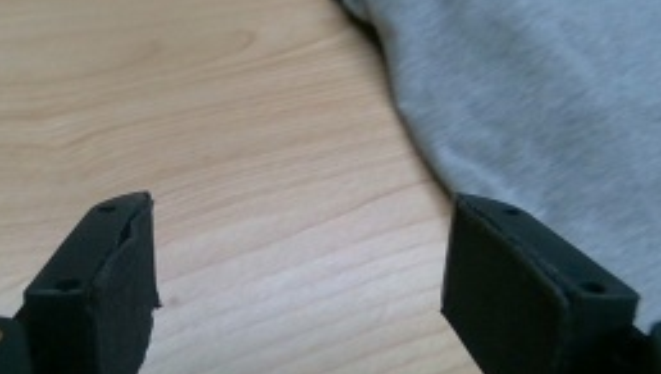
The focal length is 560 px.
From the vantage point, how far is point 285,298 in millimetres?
171

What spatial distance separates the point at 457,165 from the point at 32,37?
0.571 feet

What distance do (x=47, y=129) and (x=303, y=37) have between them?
120 mm

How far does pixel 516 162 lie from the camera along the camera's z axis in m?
0.22

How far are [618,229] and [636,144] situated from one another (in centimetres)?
3.4

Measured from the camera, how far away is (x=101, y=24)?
22.5 cm

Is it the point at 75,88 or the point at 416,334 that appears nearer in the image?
the point at 416,334

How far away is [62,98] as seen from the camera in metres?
0.20

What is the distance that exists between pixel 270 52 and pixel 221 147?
6.1 centimetres

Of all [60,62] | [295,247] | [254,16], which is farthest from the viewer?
[254,16]

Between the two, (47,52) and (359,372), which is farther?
(47,52)

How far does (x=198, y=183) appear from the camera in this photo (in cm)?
18.9

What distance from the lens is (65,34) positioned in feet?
0.71

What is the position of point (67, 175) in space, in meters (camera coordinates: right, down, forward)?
(-0.088, -0.004, 0.176)

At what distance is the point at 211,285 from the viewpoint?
16.6 cm

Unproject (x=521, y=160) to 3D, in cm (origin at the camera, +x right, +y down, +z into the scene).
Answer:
(6.8, -1.0, 21.6)

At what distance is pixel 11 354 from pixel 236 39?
202 millimetres

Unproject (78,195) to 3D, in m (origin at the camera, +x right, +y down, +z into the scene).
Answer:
(-0.083, 0.003, 0.172)

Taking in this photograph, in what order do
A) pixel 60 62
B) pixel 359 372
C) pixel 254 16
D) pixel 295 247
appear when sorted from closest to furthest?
pixel 359 372 → pixel 295 247 → pixel 60 62 → pixel 254 16

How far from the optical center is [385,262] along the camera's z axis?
0.620ft

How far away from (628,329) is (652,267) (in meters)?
0.15

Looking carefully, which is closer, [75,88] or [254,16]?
[75,88]

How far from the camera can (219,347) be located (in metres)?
0.16
